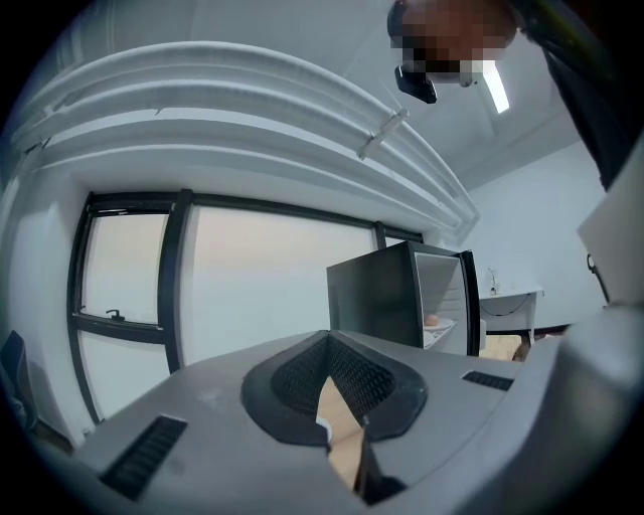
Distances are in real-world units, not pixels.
### distance the point at column 377, row 131 and the point at column 272, row 291
around 1187 mm

### Need to know if the point at column 387, row 273 is further from the camera than the point at column 314, row 215. (yes/no)
no

### which is deeper the point at column 398, row 197 or the point at column 272, row 291
the point at column 398, row 197

### How far is the point at column 403, row 162 from where the picture was taken?
around 956 mm

### How far away does the point at column 278, row 253 sit from the point where this was shot?
around 1015 mm

### how far is the point at column 398, row 197 from the point at column 314, row 215 in real life
around 869 mm

### Report the point-to-point distance between the point at column 278, row 253 and the point at column 403, row 162.
around 1139 mm

